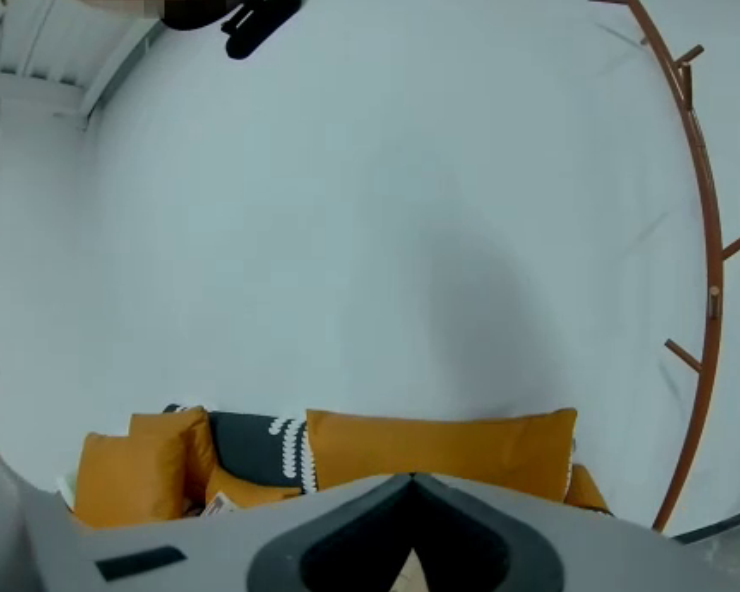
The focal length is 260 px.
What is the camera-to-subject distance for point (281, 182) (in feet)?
2.32

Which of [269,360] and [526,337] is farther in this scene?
[269,360]

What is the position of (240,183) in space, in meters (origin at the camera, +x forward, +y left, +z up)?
(0.768, 0.400, 0.350)

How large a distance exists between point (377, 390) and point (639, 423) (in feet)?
2.26

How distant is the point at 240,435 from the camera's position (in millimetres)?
661

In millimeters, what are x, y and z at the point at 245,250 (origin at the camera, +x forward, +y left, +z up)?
(770, 373, 142)

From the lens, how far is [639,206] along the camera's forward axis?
1.238 feet

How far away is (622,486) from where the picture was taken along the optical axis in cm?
36.7

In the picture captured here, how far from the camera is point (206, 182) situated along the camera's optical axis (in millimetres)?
833

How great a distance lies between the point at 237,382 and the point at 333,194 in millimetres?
682

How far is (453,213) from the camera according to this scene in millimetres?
542

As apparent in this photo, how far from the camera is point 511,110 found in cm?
47.6

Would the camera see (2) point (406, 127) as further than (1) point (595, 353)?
Yes

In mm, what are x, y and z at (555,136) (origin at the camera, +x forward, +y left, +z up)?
(444, -380, 368)

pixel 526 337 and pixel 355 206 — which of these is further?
pixel 355 206

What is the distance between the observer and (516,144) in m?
0.48

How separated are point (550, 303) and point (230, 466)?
979mm

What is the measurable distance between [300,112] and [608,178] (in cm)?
78.5

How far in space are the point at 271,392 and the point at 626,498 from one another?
1121mm

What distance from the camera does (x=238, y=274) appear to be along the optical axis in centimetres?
78.7

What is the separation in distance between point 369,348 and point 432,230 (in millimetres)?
318
